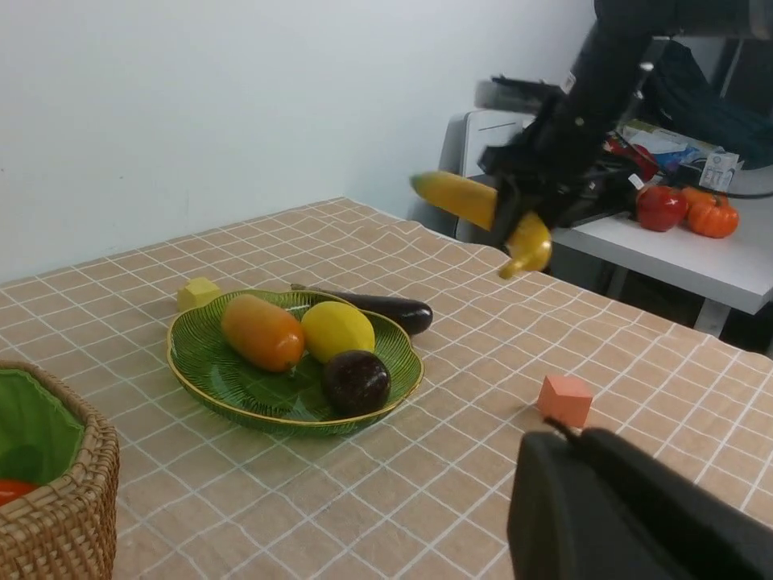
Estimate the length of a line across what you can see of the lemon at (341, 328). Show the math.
Real size ≈ 6.4 cm
Endpoints: (305, 337), (369, 322)
Apparent size = √((369 - 305)² + (337 - 322)²) = 66 px
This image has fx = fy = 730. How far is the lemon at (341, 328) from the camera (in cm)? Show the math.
Depth = focal length · real size / apparent size = 730 · 6.4 / 66 = 70.8 cm
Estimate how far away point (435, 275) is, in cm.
102.7
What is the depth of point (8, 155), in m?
0.787
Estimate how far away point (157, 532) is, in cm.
53.8
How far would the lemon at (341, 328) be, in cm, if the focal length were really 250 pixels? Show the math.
Depth = focal length · real size / apparent size = 250 · 6.4 / 66 = 24.2 cm
